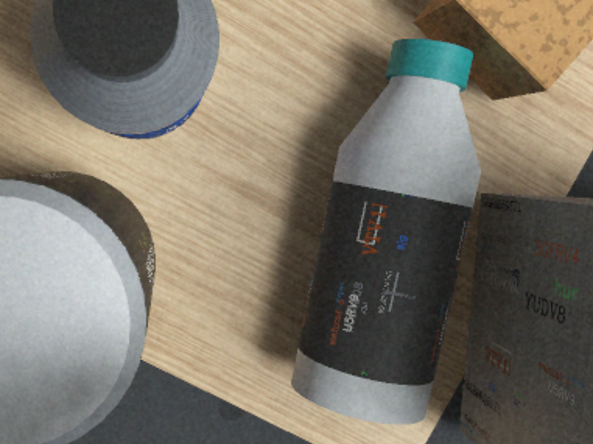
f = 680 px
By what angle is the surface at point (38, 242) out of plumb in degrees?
approx. 90 deg
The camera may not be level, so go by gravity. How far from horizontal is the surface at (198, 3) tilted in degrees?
approx. 57 deg
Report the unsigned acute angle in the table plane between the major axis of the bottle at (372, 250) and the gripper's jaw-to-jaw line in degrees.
approx. 79 deg
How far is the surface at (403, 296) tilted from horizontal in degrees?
approx. 0 deg
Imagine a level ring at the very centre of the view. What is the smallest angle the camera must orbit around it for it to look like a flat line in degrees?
approx. 78 deg
